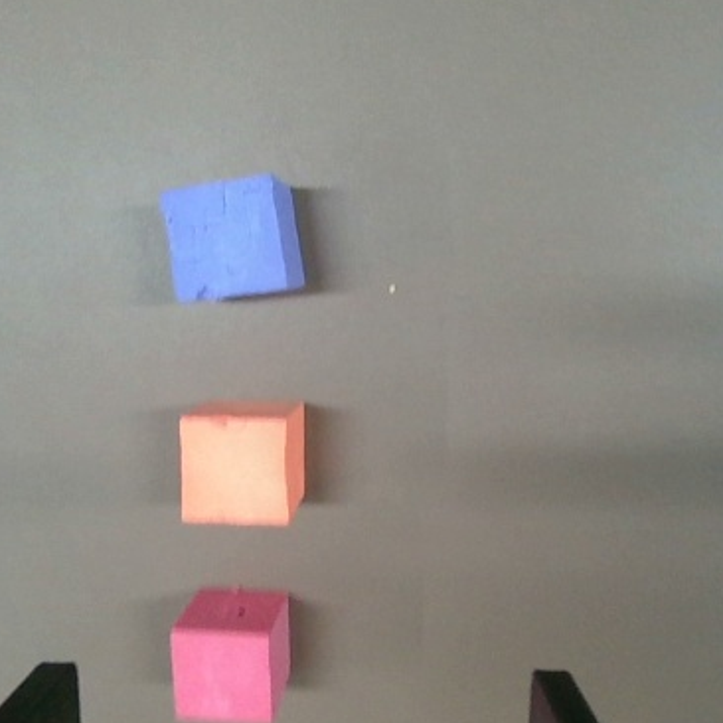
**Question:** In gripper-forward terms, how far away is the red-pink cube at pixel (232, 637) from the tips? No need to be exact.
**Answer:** Roughly 0.28 meters

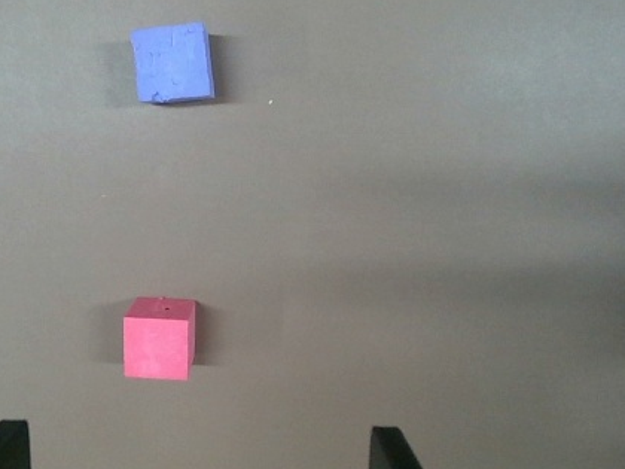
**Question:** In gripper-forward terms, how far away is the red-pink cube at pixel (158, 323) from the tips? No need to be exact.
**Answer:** Roughly 0.36 meters

